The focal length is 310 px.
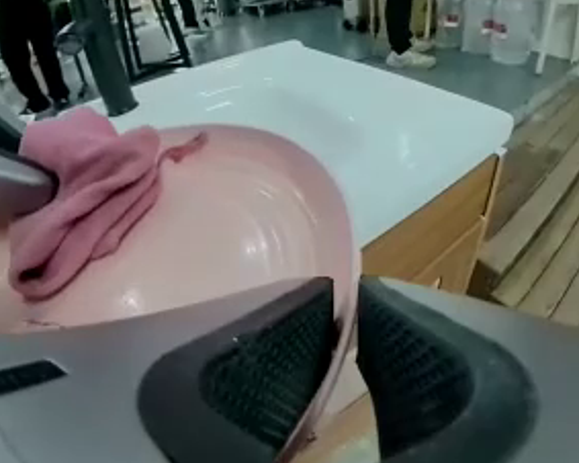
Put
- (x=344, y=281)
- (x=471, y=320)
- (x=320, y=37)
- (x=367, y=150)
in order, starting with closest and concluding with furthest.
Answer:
(x=471, y=320), (x=344, y=281), (x=367, y=150), (x=320, y=37)

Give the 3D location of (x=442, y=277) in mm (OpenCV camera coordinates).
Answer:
(160, 56, 317)

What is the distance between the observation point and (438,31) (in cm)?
180.3

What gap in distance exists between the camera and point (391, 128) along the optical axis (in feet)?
0.868

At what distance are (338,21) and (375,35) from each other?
0.934 meters

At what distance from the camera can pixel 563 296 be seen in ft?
2.424

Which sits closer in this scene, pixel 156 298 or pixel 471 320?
pixel 471 320

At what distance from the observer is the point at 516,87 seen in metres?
1.239

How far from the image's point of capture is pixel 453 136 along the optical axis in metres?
0.240

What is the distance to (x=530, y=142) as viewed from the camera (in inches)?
41.75

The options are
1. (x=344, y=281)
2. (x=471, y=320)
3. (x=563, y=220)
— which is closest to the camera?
(x=471, y=320)

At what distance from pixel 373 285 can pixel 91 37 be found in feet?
1.331

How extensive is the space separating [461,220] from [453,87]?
1484mm

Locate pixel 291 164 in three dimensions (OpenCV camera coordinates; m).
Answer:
(0.001, -0.030, 0.141)

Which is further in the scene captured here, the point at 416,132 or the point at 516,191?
the point at 516,191

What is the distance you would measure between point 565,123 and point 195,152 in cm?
169.8

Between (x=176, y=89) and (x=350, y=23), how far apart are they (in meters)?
2.709

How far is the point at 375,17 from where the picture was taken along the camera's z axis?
2084 millimetres

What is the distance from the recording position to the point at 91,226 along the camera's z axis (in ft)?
0.629

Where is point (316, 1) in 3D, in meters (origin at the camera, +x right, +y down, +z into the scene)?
(0.294, -3.321, 3.704)

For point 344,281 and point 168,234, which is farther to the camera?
point 168,234

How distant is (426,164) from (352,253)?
151mm

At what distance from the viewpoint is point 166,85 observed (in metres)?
0.418
